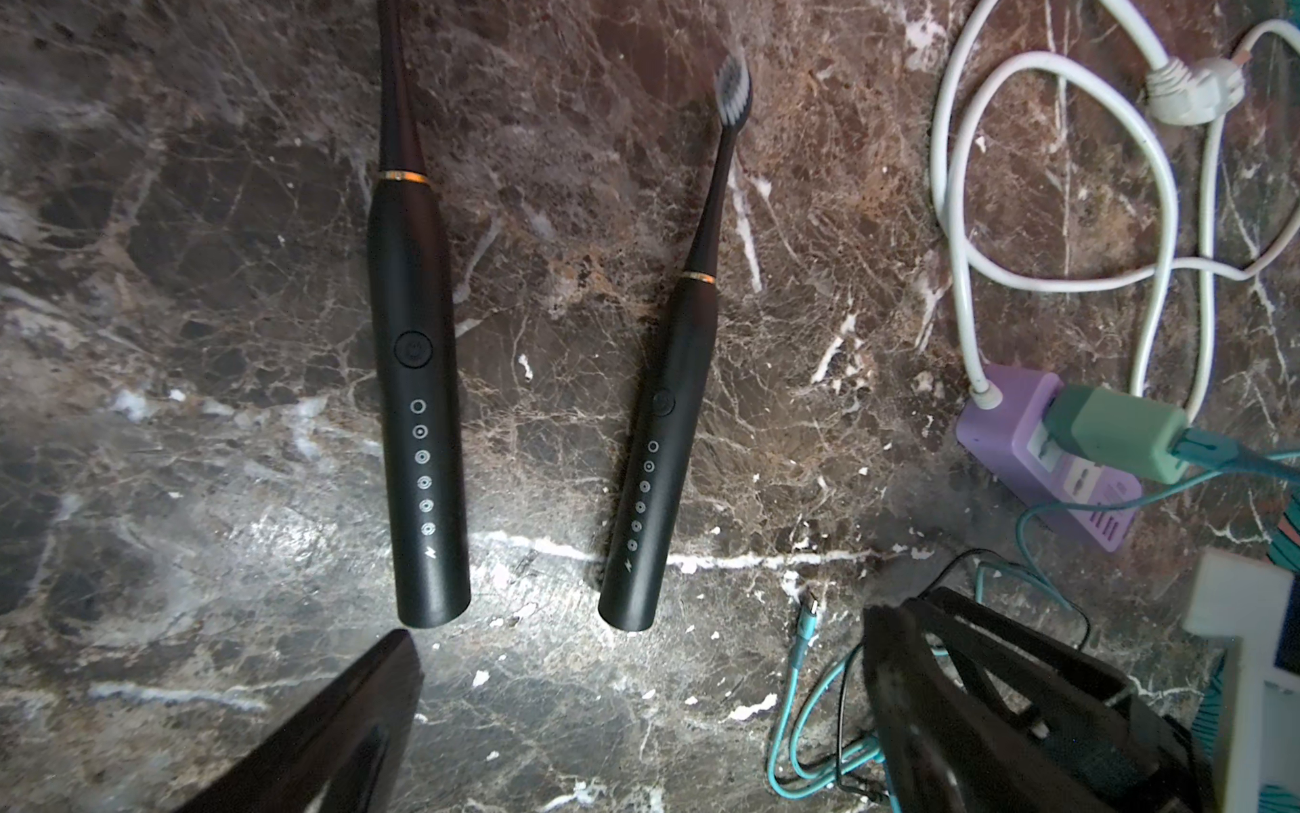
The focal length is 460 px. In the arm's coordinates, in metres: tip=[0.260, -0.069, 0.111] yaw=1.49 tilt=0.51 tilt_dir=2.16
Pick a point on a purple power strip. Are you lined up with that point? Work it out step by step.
Purple power strip: at (1004, 433)
Spot straight below the gripper: (541, 489)
Error right in the image ≈ 0.250 m
Error up in the image ≈ 0.003 m
Image right, in the arm's axes = (cos(yaw), sin(yaw)) = (cos(1.49), sin(1.49)) = (0.081, 0.997)
Image up, in the arm's axes = (-sin(yaw), cos(yaw)) = (-0.997, 0.081)
Move = error right × image right + error up × image up = 0.250 × (0.081, 0.997) + 0.003 × (-0.997, 0.081) = (0.017, 0.249) m
Target = tip + move = (0.260, -0.069) + (0.017, 0.249) = (0.277, 0.180) m
Distance to move = √(0.017² + 0.249²) = 0.250 m
Lined up (within 0.02 m)? 0.250 ≥ 0.02, so no
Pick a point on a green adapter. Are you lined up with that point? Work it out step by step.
Green adapter: at (1121, 430)
Spot straight below the gripper: (541, 489)
Error right in the image ≈ 0.270 m
Error up in the image ≈ 0.011 m
Image right, in the arm's axes = (cos(yaw), sin(yaw)) = (cos(1.49), sin(1.49)) = (0.081, 0.997)
Image up, in the arm's axes = (-sin(yaw), cos(yaw)) = (-0.997, 0.081)
Move = error right × image right + error up × image up = 0.270 × (0.081, 0.997) + 0.011 × (-0.997, 0.081) = (0.011, 0.270) m
Target = tip + move = (0.260, -0.069) + (0.011, 0.270) = (0.271, 0.201) m
Distance to move = √(0.011² + 0.270²) = 0.270 m
Lined up (within 0.02 m)? 0.270 ≥ 0.02, so no
